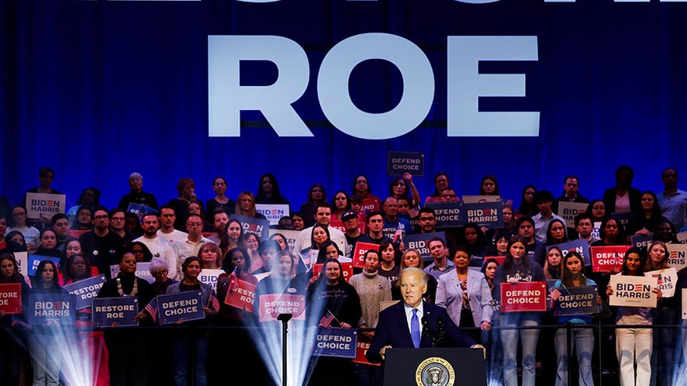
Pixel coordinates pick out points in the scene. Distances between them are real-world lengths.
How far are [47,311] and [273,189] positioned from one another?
5.72 m

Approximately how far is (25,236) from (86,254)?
1678 millimetres

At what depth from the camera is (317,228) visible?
19460 mm

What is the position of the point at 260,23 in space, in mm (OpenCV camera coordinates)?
(-972, -1976, 26349)

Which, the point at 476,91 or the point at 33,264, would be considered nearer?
the point at 33,264

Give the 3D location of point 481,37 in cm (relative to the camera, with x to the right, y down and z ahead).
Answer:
(158, -177, 2574)

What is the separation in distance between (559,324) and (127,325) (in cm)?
337

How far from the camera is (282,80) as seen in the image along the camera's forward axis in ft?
84.7

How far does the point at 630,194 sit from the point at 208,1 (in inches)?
248

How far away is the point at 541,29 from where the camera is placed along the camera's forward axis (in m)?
26.3

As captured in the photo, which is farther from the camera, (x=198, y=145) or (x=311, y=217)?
(x=198, y=145)

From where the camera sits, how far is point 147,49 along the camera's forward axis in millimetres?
26354

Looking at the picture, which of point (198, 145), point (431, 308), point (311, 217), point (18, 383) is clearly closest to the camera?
point (431, 308)

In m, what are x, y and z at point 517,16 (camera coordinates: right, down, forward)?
(2.04, -2.07, 26.46)

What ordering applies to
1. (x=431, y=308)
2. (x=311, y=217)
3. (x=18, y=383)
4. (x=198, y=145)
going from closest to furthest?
(x=431, y=308), (x=18, y=383), (x=311, y=217), (x=198, y=145)

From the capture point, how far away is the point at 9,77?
85.4 feet

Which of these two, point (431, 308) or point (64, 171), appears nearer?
point (431, 308)

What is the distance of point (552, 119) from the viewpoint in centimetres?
2626

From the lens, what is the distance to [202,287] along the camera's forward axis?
59.8ft

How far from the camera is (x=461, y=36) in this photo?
84.7 feet

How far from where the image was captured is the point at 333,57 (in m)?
26.1

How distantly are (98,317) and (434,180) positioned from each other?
808 centimetres

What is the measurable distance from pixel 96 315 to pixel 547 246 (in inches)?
168
